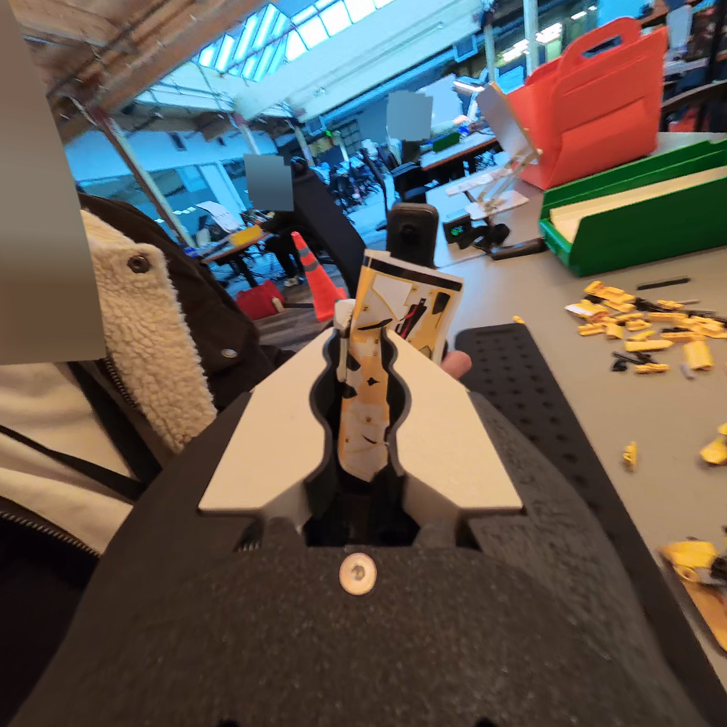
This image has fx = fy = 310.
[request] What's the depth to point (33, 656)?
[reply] 14.3 cm
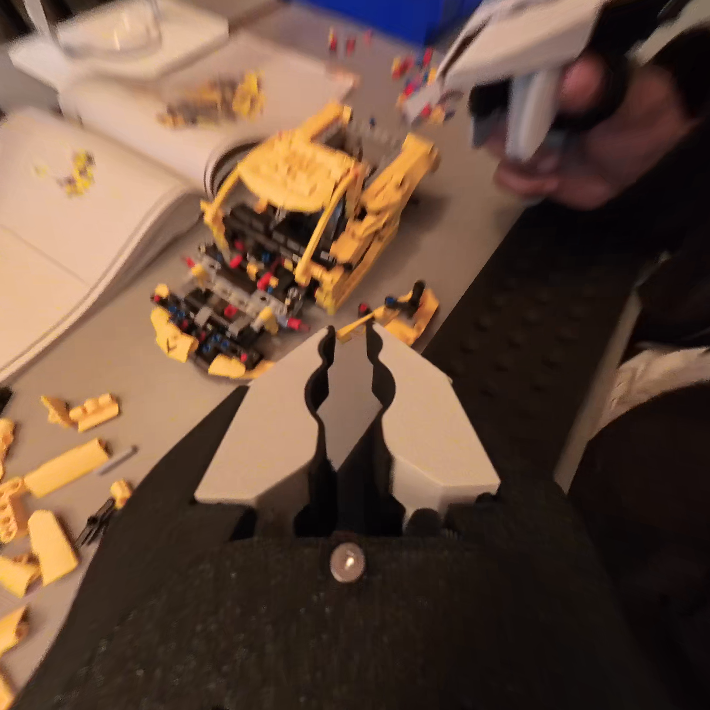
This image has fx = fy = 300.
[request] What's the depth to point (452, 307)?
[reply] 24.1 cm
